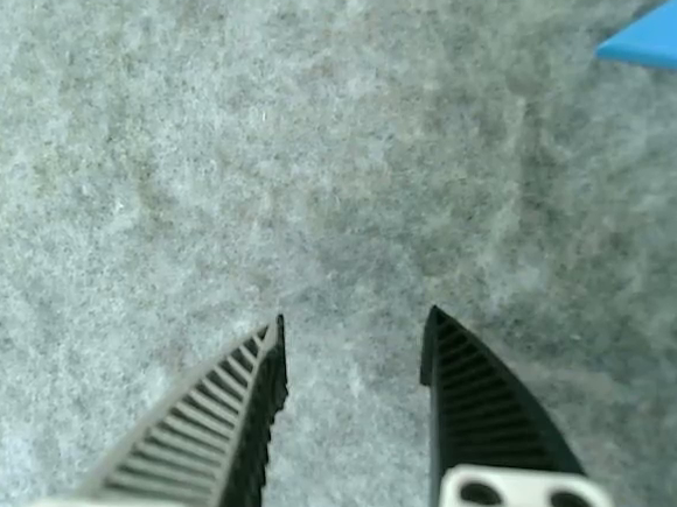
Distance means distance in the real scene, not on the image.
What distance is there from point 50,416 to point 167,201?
3.21 inches

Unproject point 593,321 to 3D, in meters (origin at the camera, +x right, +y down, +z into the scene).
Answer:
(0.058, 0.016, 0.120)

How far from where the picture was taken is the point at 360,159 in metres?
0.135

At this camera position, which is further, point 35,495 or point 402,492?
point 35,495

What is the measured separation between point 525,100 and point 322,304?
7.0cm

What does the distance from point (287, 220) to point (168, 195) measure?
0.123ft

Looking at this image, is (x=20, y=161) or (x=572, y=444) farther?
(x=20, y=161)

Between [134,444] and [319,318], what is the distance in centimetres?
6.2

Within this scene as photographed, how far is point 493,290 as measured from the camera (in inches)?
4.98

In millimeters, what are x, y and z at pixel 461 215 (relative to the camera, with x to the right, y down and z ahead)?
(30, -9, 128)

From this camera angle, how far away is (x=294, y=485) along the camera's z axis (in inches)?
5.64

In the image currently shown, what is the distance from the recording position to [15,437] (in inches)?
6.81

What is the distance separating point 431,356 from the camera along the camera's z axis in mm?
111

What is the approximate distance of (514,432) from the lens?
0.083 meters

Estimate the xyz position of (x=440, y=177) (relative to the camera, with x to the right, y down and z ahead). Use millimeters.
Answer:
(25, -19, 130)

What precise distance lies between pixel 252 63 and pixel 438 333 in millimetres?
87

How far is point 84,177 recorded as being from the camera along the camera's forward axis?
0.160 meters

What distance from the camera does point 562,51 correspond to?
0.121 metres

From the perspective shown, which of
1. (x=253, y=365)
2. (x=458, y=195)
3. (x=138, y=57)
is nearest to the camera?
(x=253, y=365)

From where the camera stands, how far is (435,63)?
129mm

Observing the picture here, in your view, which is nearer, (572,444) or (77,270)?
(572,444)

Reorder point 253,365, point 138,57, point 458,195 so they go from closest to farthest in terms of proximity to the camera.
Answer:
1. point 253,365
2. point 458,195
3. point 138,57

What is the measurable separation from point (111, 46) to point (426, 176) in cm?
10.0
